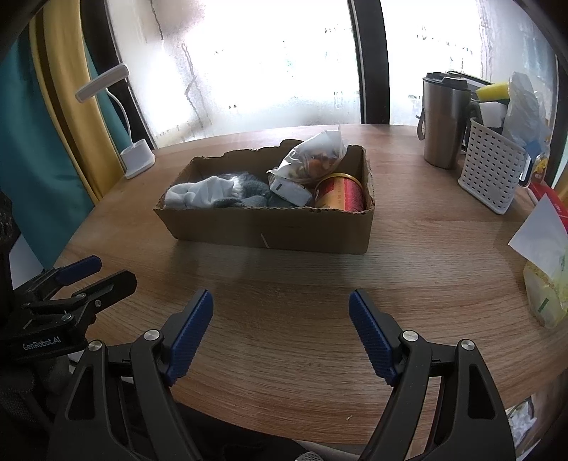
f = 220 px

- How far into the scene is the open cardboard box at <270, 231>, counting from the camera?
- 8.8 inches
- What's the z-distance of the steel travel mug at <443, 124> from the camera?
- 9.7 inches
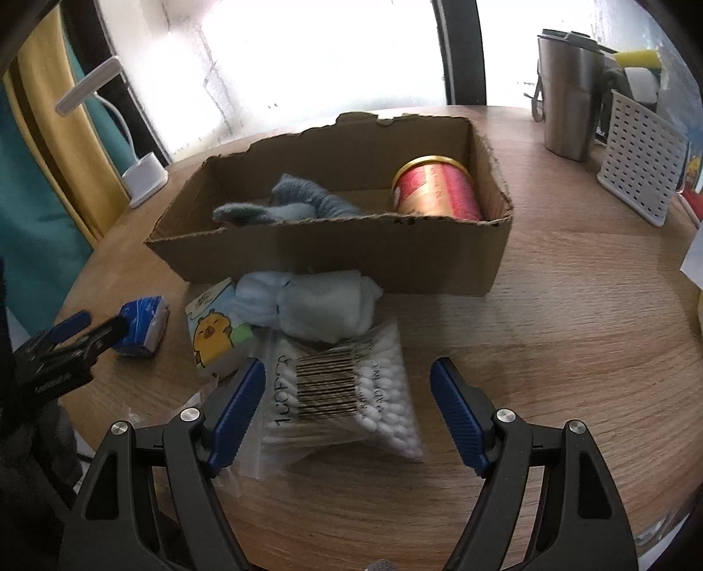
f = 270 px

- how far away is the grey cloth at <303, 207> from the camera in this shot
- 6.8 inches
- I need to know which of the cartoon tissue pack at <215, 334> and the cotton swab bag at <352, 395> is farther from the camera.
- The cartoon tissue pack
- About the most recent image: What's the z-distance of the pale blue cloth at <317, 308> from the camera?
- 5.3 inches
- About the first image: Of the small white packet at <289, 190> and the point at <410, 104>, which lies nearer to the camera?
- The small white packet at <289, 190>
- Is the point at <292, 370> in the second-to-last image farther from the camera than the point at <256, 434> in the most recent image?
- Yes
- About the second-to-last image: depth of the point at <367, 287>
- 7.9 inches
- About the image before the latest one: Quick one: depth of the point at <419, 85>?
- 14.9 inches
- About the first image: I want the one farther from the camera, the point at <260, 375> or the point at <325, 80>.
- The point at <325, 80>
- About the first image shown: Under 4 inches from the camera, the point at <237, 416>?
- No
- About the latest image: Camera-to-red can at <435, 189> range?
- 5.4 inches
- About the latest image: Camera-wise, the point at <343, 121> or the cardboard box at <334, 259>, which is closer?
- The cardboard box at <334, 259>
